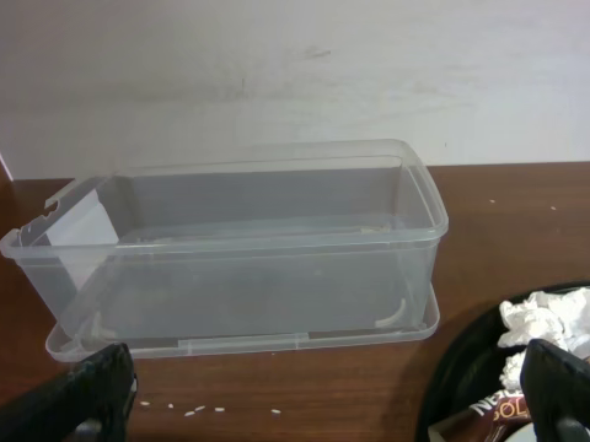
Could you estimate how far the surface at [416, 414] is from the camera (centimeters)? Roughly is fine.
26 cm.

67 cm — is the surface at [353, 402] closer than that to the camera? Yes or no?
Yes.

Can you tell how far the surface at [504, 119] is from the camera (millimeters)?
557 mm.

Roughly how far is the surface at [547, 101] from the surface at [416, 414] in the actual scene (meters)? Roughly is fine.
0.50 m.

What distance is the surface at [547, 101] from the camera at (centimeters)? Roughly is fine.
54 cm.

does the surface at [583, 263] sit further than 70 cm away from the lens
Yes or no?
No.

